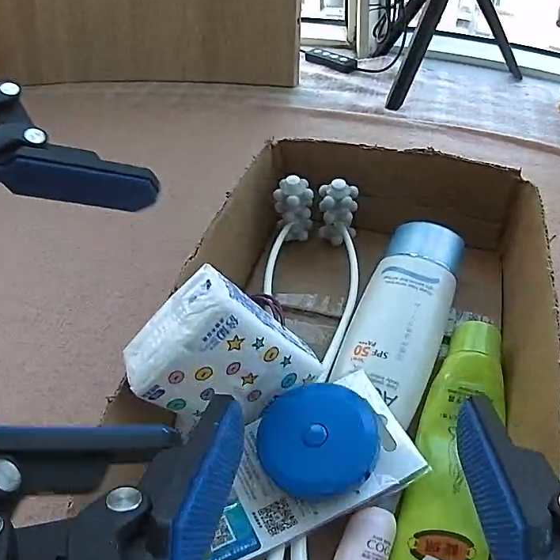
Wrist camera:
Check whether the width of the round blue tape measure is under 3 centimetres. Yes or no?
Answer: No.
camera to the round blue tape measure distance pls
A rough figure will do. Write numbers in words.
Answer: Nineteen centimetres.
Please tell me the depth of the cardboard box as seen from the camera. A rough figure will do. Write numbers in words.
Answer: Thirty centimetres.
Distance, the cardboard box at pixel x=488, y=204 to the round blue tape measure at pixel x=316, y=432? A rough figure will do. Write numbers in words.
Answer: Nineteen centimetres.
